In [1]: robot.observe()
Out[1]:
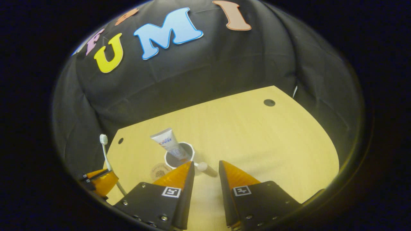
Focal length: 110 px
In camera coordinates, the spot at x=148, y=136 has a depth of 0.449m.
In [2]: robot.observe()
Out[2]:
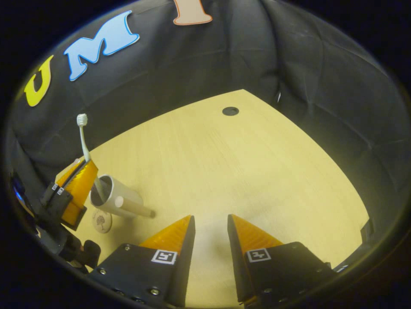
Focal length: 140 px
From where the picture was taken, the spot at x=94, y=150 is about 0.481m away.
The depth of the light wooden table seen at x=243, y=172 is 0.289m.
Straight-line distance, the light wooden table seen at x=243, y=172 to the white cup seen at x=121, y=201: 0.248m.
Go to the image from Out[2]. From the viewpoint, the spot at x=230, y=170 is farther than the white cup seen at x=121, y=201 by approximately 0.119m.
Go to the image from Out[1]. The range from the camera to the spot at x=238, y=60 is 0.439m.
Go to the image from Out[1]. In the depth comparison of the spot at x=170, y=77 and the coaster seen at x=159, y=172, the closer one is the coaster seen at x=159, y=172.
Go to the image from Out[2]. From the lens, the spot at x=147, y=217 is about 0.257m away.
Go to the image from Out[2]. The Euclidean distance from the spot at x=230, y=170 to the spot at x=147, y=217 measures 0.223m.
